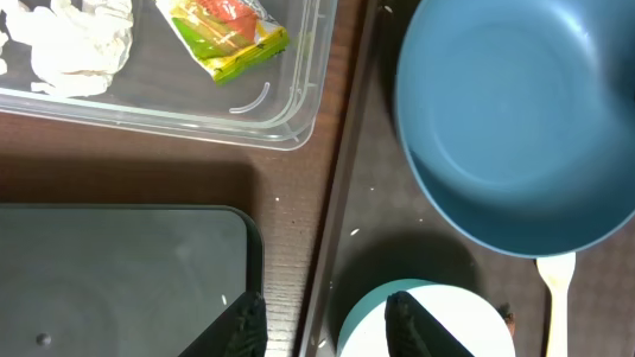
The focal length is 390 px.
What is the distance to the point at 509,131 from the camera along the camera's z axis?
0.930 feet

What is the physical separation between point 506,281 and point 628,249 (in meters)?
0.114

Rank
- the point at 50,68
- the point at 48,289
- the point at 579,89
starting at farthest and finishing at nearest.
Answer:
the point at 579,89, the point at 48,289, the point at 50,68

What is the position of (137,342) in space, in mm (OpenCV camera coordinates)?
(-119, 108, 255)

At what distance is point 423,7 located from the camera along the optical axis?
0.242 metres

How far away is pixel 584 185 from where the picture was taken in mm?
269

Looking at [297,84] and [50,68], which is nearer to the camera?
[50,68]

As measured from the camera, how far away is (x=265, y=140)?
0.850 ft

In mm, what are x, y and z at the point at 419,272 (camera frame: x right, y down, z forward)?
(75, 69, 283)

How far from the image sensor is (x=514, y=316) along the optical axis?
29.8cm

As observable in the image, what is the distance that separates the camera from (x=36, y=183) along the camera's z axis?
239 mm

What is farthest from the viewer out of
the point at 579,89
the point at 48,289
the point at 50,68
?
the point at 579,89

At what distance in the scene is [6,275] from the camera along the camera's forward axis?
239 millimetres

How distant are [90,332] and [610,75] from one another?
1.297 ft

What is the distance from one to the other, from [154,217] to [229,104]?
0.088 m

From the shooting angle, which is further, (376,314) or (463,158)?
(463,158)

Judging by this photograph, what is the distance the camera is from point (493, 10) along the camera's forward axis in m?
0.271

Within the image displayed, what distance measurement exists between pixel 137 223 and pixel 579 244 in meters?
0.286

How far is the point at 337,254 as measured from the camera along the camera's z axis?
0.272 metres

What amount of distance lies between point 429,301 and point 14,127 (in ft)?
0.910

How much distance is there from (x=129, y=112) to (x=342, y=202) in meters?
0.150

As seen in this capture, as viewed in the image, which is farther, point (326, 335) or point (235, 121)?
point (326, 335)

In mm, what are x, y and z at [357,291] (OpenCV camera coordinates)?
(29, 81, 277)
